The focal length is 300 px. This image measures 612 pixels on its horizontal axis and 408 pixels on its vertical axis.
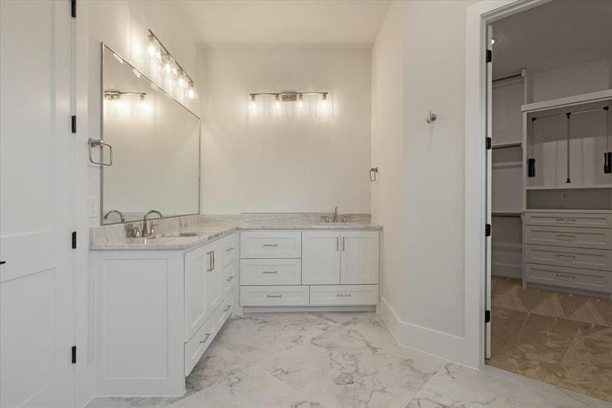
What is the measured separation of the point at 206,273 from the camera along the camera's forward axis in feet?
6.83

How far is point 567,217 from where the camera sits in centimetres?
360

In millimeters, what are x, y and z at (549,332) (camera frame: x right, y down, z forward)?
(2066, 1091, 2502)

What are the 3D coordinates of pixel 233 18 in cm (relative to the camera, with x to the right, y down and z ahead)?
(-73, -188, 298)

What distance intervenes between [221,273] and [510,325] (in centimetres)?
260

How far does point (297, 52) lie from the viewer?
11.6ft

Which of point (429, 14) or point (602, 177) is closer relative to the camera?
point (429, 14)

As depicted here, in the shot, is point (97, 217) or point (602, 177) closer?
point (97, 217)

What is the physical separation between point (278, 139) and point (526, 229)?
11.2ft

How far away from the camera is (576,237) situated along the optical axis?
3555mm

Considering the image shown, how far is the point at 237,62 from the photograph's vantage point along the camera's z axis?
3535 mm

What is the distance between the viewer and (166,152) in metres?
2.66

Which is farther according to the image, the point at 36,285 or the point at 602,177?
the point at 602,177

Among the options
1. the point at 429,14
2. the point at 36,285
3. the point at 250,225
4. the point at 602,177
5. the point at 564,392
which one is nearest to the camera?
the point at 36,285

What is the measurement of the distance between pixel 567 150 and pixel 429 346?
3.47 m

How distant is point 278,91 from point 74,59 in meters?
2.24

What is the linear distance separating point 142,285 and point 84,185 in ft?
2.11

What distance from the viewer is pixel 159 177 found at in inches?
100

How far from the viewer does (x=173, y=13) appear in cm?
277

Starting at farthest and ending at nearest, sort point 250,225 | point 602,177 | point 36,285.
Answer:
point 602,177
point 250,225
point 36,285

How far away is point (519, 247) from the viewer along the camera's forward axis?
4.25 m

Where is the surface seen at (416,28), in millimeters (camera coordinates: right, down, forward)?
(855, -1357, 2281)

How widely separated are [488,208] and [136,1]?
291 centimetres
